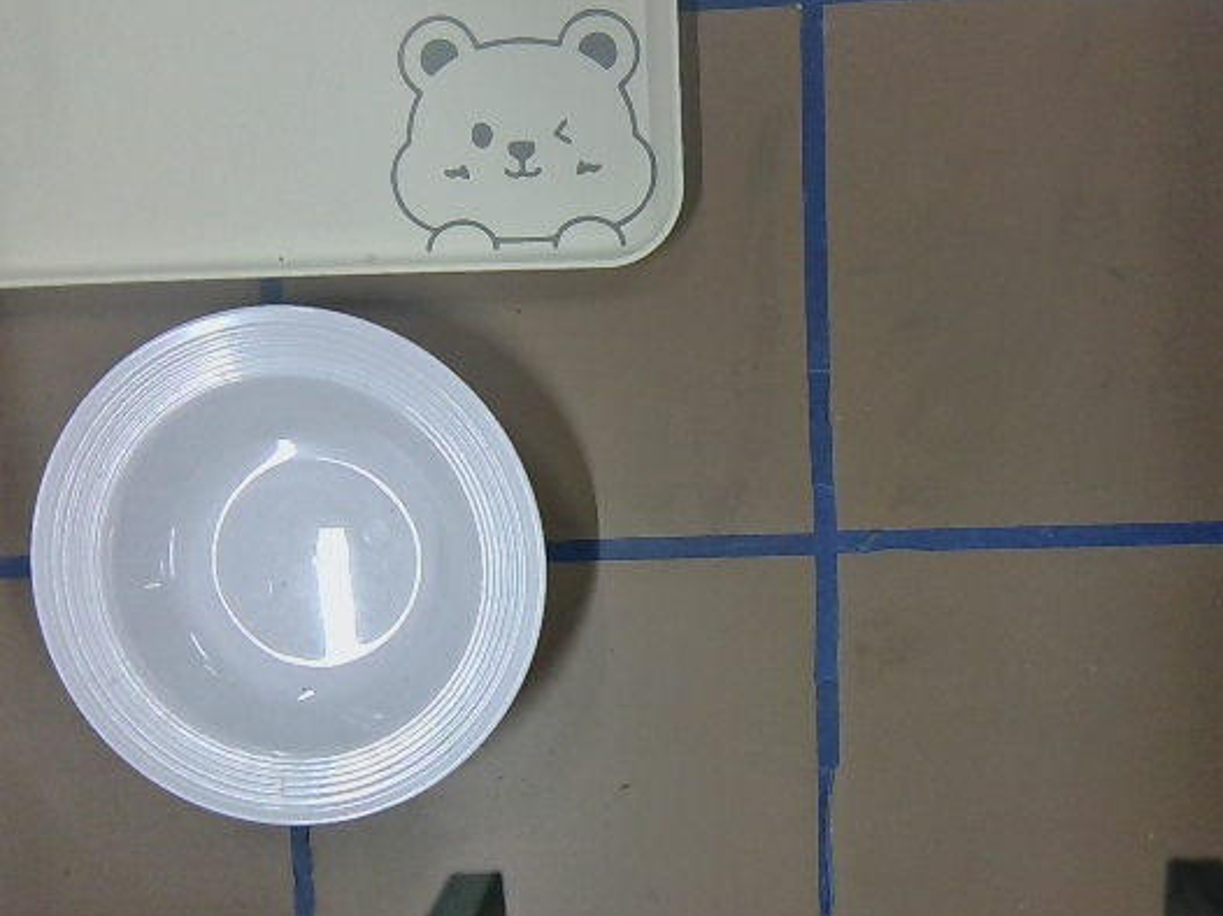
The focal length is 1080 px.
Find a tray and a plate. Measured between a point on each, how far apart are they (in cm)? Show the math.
Tray: at (256, 110), depth ≈ 47.0 cm
Plate: at (291, 580), depth ≈ 48.4 cm
Difference in the image plane ≈ 20.7 cm
Depth difference = 48.4 - 47.0 = 1.4 cm
Total distance = sqrt(difference in the image plane^2 + depth difference^2) = sqrt(20.7^2 + 1.4^2) = 20.7 cm
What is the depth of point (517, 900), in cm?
49.7
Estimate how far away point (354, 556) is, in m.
0.483
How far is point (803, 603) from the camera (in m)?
0.482
